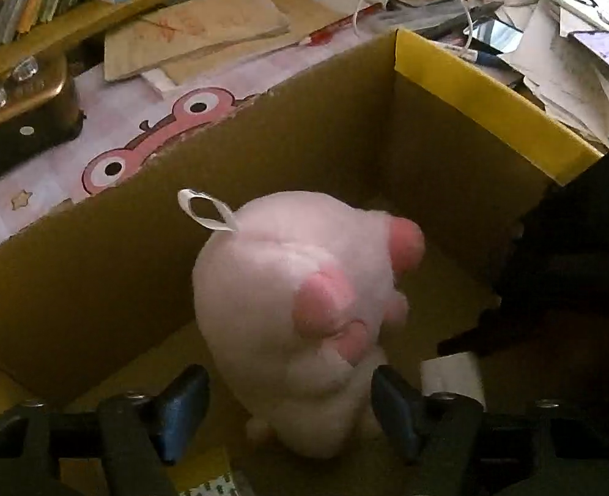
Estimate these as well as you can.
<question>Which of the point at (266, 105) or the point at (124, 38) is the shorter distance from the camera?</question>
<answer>The point at (266, 105)</answer>
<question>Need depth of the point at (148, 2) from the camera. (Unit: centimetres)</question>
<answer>42.7 cm</answer>
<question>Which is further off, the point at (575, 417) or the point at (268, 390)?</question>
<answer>The point at (268, 390)</answer>
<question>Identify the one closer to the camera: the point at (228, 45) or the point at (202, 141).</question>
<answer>The point at (202, 141)</answer>
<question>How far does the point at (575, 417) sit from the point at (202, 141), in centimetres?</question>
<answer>14.8 cm</answer>
